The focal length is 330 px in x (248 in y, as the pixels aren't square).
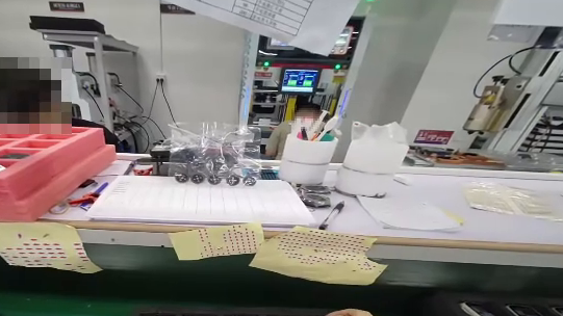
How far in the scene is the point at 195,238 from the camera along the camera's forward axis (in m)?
0.412

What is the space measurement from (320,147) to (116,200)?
36.8cm

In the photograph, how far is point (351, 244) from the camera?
0.451 meters

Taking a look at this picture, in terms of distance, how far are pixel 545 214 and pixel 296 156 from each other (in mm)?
411

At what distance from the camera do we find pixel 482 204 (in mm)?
647

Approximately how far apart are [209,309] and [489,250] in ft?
1.373

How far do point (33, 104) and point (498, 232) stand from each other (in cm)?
150.0

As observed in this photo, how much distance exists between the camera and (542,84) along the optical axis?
1412 millimetres

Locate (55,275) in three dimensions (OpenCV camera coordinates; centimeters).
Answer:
(-44.7, 29.0, 53.9)

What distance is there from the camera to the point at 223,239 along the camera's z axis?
0.419 m

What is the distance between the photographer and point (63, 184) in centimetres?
45.0

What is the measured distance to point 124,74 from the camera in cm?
314.2

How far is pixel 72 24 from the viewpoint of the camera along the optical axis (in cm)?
196.4

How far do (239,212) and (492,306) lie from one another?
1.405 feet

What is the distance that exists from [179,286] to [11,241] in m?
0.331

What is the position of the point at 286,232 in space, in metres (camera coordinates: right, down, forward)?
(0.010, 0.123, 0.428)

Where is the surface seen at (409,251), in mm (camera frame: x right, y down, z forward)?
(170, 161, 457)

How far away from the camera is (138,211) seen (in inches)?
16.54
